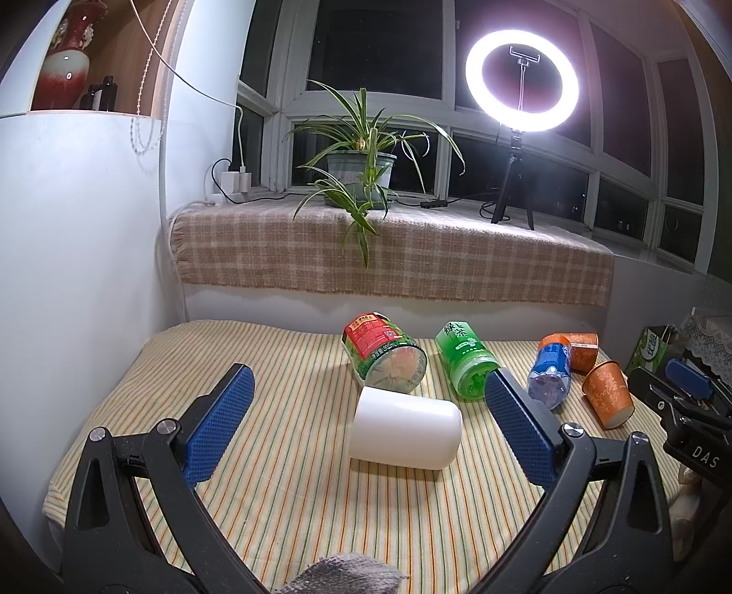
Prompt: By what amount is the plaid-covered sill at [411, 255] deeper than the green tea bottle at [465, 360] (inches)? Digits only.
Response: 5.0

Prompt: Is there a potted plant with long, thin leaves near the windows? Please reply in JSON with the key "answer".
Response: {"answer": "yes"}

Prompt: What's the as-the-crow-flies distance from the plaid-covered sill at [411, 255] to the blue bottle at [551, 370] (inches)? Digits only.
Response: 11.0

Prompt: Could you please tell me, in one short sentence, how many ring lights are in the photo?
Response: There is one ring light.

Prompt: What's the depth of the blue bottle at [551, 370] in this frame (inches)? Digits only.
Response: 11.6

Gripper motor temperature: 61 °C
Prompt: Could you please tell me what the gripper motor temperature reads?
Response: It reads 61 °C.

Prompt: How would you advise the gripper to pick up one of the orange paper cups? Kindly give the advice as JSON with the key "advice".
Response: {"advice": "Close the fingers gently around the sides and use light force so the thin paper is not crushed."}

